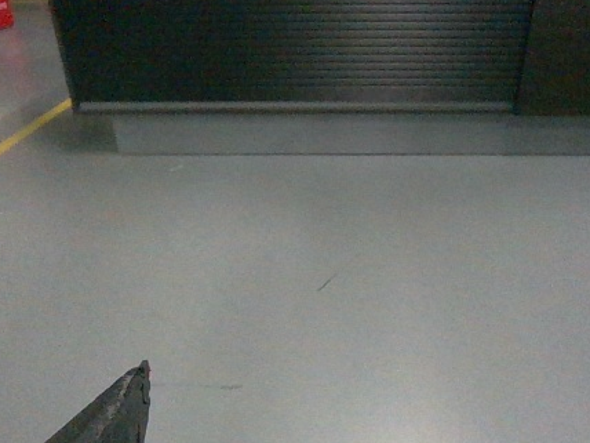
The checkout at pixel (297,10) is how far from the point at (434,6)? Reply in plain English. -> The actual distance between the point at (434,6) and the checkout at pixel (297,10) is close to 0.39 m.
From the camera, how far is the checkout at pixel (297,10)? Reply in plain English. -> The depth of the checkout at pixel (297,10) is 1.61 m.
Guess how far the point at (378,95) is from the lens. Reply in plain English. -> From the lens, the point at (378,95) is about 1.69 m away.
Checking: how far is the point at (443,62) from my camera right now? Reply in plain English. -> From where the picture was taken, the point at (443,62) is about 1.64 m away.
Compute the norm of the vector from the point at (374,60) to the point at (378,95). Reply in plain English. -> The actual distance between the point at (374,60) and the point at (378,95) is close to 0.11 m.
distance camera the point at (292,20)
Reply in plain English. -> In this image, the depth of the point at (292,20) is roughly 1.63 m.
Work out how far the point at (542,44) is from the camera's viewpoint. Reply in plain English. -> The point at (542,44) appears at a camera distance of 1.54 m.
